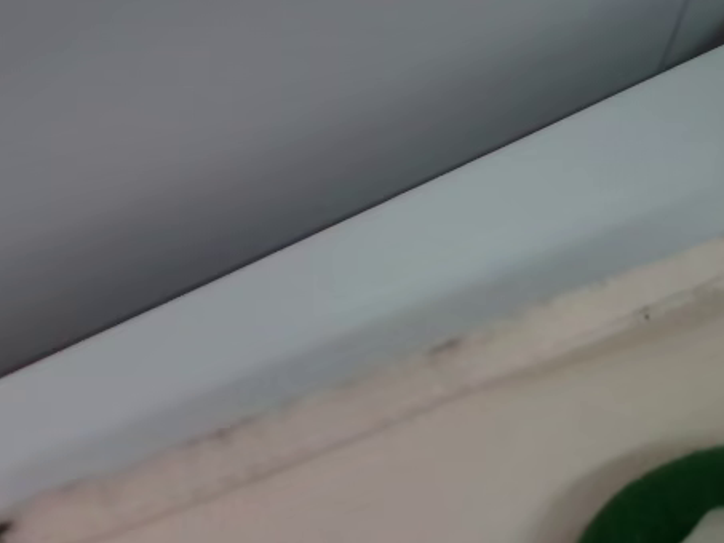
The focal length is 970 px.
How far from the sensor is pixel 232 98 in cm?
27.3

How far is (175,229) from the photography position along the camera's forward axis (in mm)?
302

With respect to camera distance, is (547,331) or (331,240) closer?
(547,331)

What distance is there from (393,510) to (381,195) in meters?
0.178

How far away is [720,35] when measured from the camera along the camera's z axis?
0.413 meters

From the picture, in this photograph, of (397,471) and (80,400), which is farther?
(80,400)

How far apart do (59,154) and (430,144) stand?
0.140 m

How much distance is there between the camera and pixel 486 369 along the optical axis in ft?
0.653

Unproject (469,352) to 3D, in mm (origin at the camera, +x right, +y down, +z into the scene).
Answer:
(22, 17, 198)

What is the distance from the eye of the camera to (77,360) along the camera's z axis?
271 millimetres

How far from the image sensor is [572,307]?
8.08 inches

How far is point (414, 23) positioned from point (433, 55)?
1.9cm

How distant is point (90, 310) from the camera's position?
309 mm

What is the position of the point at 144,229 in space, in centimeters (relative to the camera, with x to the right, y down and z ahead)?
(-6.5, -1.3, 29.4)

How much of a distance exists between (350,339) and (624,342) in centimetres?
9.6

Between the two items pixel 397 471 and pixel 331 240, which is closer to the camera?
pixel 397 471

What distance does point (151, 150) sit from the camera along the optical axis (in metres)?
0.271
